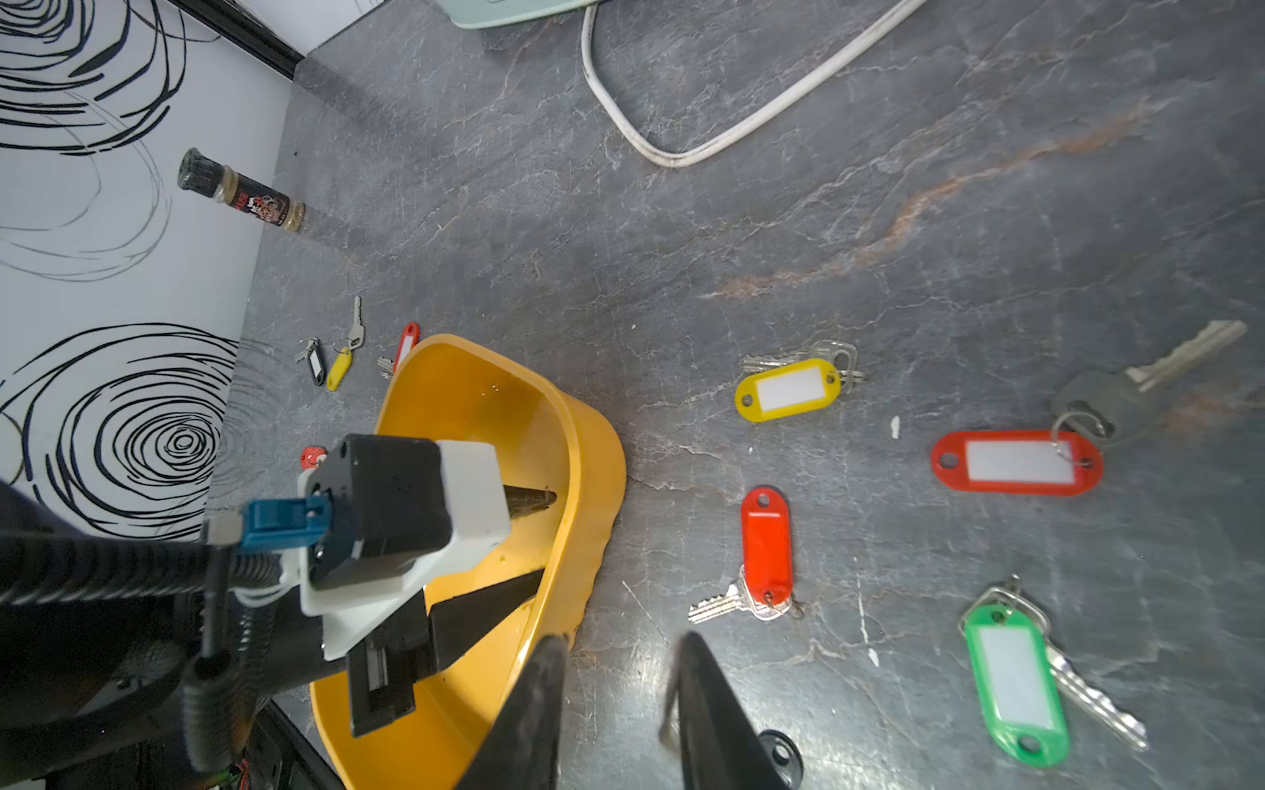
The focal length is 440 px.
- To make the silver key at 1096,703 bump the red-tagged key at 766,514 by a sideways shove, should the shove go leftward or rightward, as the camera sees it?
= leftward
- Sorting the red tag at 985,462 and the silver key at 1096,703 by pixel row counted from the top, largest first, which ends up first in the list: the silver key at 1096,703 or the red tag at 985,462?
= the silver key
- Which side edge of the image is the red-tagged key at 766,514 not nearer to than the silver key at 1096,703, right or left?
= right
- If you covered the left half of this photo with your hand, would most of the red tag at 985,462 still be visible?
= yes
